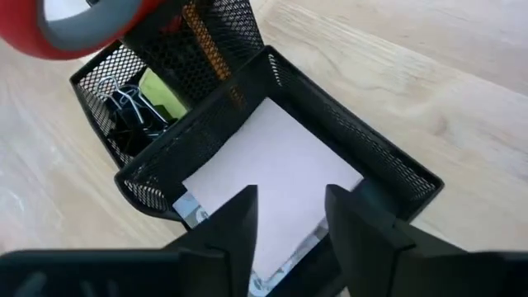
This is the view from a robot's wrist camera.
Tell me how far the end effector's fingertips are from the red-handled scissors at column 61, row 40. About 8.7 cm from the red-handled scissors at column 61, row 40.
